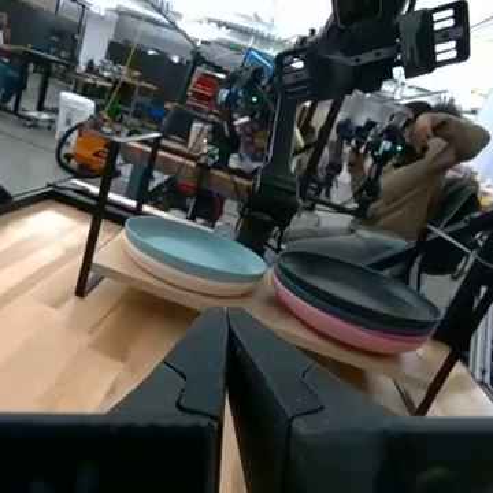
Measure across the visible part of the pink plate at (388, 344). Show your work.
Actual size ≈ 15.2 cm
Edge pixels: (277, 294), (412, 350)
Size in the image = √((412 - 277)² + (350 - 294)²) = 146 px
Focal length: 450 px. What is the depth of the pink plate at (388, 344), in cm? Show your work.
Depth = focal length · actual size / size in the image = 450 · 15.2 / 146 = 46.8 cm
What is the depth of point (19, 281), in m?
0.50
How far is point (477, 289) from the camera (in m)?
0.69
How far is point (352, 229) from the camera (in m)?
2.06
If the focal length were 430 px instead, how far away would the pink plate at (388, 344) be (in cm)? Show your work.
Depth = focal length · actual size / size in the image = 430 · 15.2 / 146 = 44.8 cm
